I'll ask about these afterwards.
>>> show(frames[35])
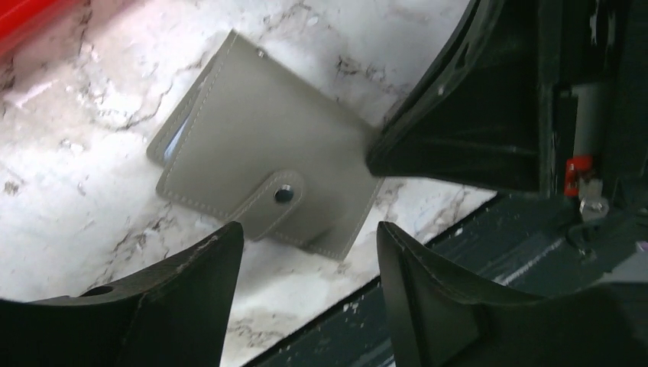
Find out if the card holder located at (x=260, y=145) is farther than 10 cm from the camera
Yes

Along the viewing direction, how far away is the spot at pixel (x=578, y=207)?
25.3 cm

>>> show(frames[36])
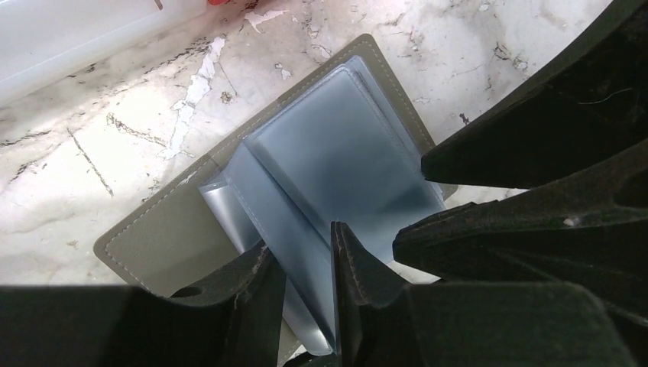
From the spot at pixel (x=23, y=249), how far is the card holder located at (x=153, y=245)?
5.0 cm

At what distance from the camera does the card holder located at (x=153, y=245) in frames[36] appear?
15.5 cm

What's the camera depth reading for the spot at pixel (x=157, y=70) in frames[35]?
15.0 cm

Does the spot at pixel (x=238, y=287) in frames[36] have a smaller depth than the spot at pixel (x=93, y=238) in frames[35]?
Yes

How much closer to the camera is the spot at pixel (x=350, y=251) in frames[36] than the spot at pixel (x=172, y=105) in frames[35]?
5.0 cm

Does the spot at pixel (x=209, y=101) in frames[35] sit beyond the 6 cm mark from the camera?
Yes

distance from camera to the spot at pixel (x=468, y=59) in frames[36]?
19.4 cm

